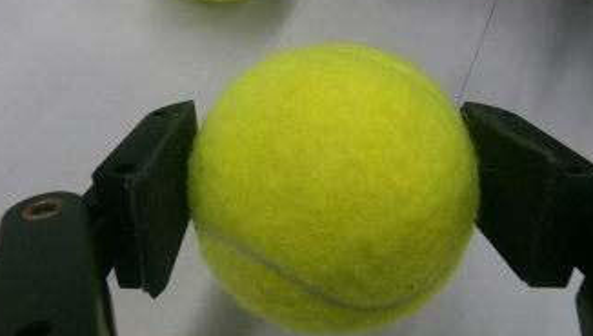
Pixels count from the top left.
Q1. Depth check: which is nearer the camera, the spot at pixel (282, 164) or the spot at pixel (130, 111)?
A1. spot at pixel (282, 164)

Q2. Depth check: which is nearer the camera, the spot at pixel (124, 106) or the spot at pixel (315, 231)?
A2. spot at pixel (315, 231)

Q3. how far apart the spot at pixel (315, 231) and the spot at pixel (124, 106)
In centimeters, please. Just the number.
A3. 13.4

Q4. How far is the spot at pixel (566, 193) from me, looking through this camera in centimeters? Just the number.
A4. 7.3

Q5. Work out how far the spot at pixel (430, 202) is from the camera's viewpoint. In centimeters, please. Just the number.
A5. 6.3

